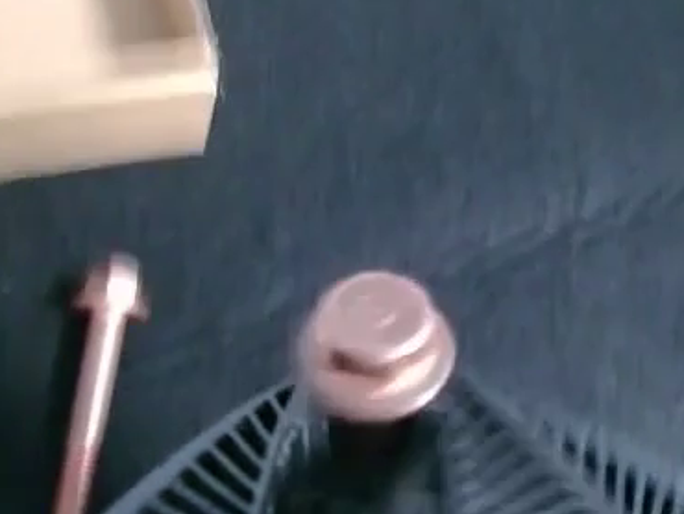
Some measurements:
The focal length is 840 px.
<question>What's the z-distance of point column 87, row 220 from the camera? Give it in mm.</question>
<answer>Roughly 237 mm.</answer>
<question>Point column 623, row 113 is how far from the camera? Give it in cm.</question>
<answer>Around 28.4 cm.</answer>
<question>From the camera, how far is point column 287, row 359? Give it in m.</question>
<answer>It's roughly 0.239 m from the lens.</answer>
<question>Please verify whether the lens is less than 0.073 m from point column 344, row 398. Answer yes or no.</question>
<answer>No.</answer>
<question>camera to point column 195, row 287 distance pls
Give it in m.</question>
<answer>Point column 195, row 287 sits about 0.238 m away.</answer>
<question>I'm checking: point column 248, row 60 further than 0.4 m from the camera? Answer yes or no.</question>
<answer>No.</answer>
